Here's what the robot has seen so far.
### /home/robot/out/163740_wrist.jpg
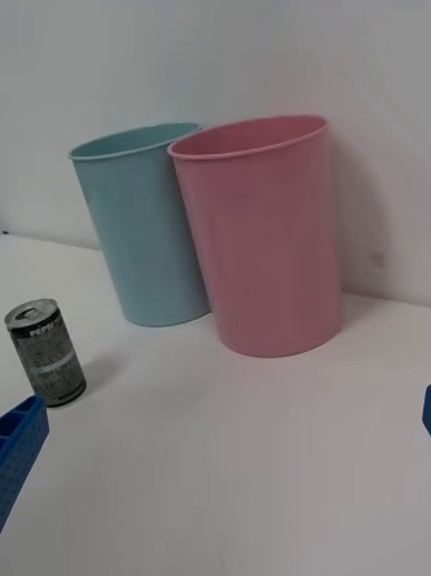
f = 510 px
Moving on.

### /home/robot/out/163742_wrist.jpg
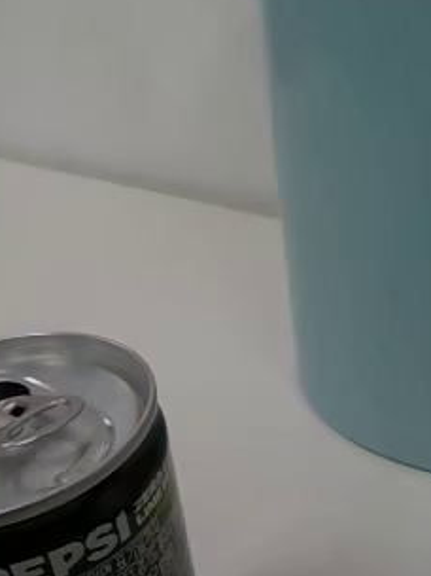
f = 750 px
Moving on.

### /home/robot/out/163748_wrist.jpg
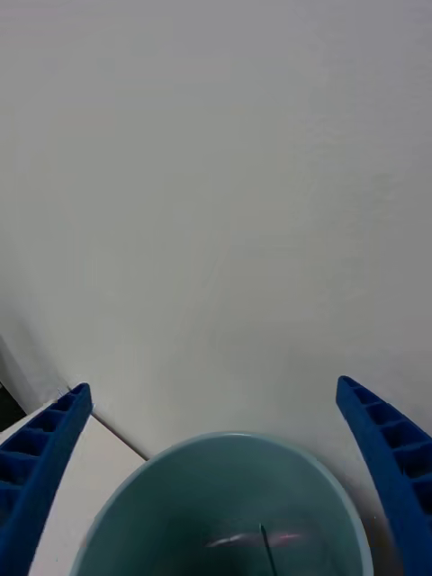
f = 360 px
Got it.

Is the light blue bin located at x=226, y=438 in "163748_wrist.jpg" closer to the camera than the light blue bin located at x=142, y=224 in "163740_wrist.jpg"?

yes

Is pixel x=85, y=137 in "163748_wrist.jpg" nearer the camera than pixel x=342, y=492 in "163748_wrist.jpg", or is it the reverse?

pixel x=342, y=492 in "163748_wrist.jpg"

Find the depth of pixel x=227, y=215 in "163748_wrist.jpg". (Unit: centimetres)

20.6 cm

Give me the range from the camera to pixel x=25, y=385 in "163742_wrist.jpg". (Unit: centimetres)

12.9 cm

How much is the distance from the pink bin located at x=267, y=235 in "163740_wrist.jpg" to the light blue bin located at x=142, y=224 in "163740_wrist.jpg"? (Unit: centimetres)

16.8 cm

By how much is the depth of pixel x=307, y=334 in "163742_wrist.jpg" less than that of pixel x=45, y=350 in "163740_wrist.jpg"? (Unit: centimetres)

23.2 cm

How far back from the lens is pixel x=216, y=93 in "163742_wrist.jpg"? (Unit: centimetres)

49.0 cm

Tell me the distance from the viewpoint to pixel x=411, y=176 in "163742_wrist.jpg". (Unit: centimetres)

20.8 cm

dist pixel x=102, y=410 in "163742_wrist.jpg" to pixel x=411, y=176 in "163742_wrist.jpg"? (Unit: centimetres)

12.4 cm

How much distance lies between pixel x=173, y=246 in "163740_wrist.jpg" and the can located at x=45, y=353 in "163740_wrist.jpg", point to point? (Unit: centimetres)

18.4 cm

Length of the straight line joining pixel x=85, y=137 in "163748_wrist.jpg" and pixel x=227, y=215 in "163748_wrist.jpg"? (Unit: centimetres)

15.1 cm

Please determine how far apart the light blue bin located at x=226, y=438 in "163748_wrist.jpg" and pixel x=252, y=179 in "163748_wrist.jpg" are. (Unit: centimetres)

19.1 cm

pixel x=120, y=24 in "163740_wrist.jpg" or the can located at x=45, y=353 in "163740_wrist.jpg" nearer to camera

the can located at x=45, y=353 in "163740_wrist.jpg"

